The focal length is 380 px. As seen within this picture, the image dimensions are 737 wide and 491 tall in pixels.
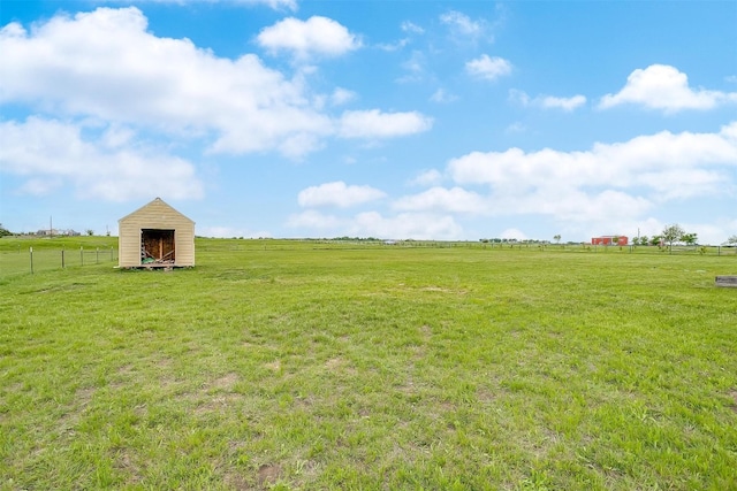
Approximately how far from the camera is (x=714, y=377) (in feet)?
19.4

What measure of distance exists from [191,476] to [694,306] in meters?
12.6

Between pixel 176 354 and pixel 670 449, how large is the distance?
24.2 ft

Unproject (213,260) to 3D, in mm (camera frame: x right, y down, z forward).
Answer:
(-12955, 1252, 31562)

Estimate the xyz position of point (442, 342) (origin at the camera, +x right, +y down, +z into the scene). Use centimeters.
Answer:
(151, 197, 767)

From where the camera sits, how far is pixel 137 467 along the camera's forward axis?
383 centimetres

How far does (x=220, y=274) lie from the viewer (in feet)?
63.4

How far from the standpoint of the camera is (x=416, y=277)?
1741 cm

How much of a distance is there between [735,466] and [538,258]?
3277 centimetres

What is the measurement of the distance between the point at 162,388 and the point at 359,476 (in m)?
3.46

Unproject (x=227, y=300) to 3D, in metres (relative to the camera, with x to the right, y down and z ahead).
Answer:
(-4.38, 1.72, 11.71)

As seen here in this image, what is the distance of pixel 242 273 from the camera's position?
19797mm

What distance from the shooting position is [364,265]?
25578 millimetres

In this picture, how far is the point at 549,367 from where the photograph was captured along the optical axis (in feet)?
20.9

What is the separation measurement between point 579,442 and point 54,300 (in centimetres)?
1415

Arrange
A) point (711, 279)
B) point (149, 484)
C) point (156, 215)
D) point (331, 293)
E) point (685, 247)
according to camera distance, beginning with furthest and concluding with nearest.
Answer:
1. point (685, 247)
2. point (156, 215)
3. point (711, 279)
4. point (331, 293)
5. point (149, 484)

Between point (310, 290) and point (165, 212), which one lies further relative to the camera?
point (165, 212)

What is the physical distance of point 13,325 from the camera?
28.4 feet

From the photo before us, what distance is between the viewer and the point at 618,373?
19.9 ft

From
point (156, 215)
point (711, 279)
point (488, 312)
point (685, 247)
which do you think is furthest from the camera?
point (685, 247)

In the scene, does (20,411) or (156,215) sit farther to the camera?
(156,215)

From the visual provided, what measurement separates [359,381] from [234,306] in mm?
6209

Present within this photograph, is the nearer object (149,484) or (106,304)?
(149,484)
